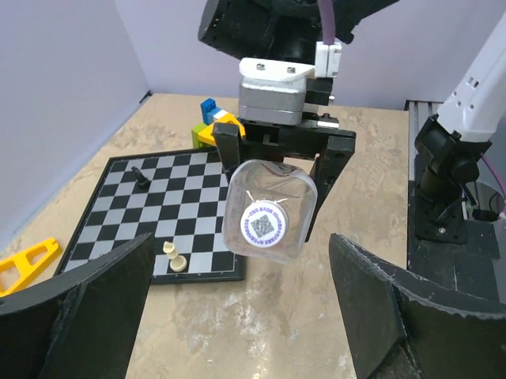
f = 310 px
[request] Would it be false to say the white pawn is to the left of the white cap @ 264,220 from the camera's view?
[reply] No.
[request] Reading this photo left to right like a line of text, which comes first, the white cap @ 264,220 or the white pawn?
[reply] The white pawn.
